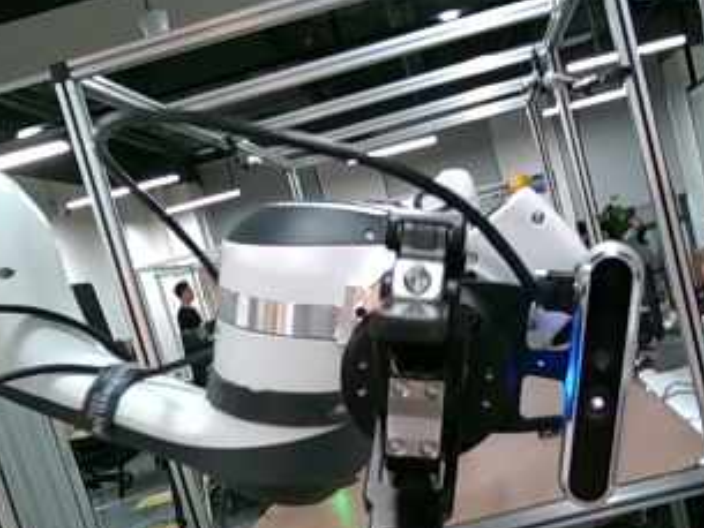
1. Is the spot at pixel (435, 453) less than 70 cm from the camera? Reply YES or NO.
YES
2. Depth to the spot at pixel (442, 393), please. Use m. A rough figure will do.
0.34 m
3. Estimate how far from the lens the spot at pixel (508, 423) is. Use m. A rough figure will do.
0.37 m
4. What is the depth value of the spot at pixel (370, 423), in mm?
364 mm
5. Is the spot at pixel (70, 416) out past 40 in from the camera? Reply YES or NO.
NO
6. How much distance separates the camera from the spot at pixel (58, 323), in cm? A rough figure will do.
52 cm
